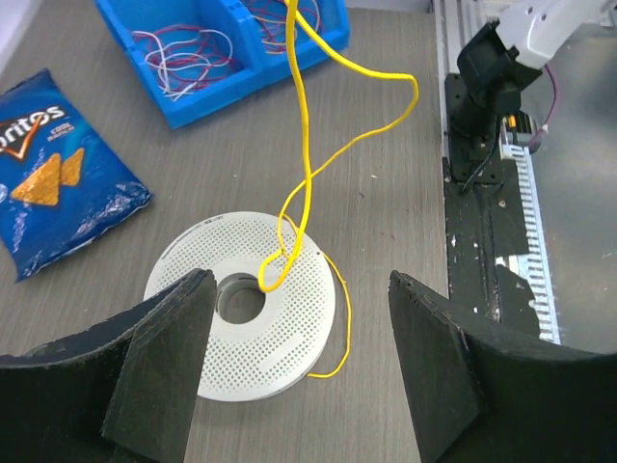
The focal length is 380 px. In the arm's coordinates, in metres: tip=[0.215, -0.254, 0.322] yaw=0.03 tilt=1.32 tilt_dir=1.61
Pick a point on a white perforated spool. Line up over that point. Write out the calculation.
White perforated spool: at (257, 357)
Where the gripper would land: (311, 358)
Offset right in the picture ≈ -0.052 m
Offset up in the picture ≈ 0.002 m
Picture right, in the arm's axes = (cos(yaw), sin(yaw)) = (cos(0.03), sin(0.03)) = (1.000, 0.030)
Picture up, in the arm's axes = (-sin(yaw), cos(yaw)) = (-0.030, 1.000)
Move = offset right * picture right + offset up * picture up = -0.052 * (1.000, 0.030) + 0.002 * (-0.030, 1.000) = (-0.052, 0.000) m
New position = tip + move = (0.215, -0.254) + (-0.052, 0.000) = (0.163, -0.254) m
Length of the move = sqrt((-0.052)^2 + 0.000^2) = 0.052 m
Lined up before the move (within 0.02 m)? 0.052 >= 0.02, so no
